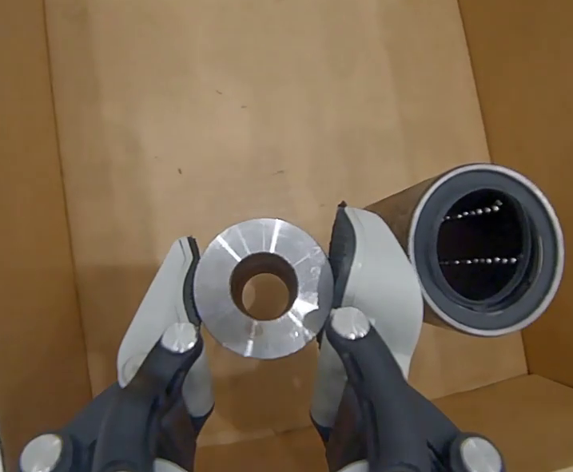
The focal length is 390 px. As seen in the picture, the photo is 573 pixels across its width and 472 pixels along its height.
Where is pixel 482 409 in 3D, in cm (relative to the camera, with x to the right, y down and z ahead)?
(8.6, 7.6, 16.5)

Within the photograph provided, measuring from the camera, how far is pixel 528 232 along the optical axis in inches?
4.59

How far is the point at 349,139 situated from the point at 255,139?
45mm

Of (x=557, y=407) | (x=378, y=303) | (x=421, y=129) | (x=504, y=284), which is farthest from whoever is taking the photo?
(x=421, y=129)

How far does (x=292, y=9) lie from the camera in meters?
0.184

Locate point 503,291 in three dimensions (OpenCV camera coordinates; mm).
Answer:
(68, 17, 119)

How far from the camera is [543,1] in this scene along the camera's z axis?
0.152m

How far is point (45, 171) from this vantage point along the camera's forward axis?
14.7 cm

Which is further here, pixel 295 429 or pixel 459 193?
pixel 295 429

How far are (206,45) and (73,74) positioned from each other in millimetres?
61

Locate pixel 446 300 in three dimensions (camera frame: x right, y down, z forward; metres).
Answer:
(0.046, 0.019, 0.111)

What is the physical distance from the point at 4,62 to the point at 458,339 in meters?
0.219

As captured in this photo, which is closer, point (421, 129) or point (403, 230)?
point (403, 230)

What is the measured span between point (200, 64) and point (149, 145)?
0.045m

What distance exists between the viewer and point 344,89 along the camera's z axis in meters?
0.185

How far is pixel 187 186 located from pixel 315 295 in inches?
3.62

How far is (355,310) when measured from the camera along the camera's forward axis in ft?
0.298

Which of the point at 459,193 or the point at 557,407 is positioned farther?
the point at 557,407

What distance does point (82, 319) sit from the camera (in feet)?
0.521

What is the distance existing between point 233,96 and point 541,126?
0.137 metres

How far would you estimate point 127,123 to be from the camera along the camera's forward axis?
169 millimetres

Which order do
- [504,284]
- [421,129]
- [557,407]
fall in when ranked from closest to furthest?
[504,284]
[557,407]
[421,129]

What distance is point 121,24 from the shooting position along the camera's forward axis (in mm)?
172
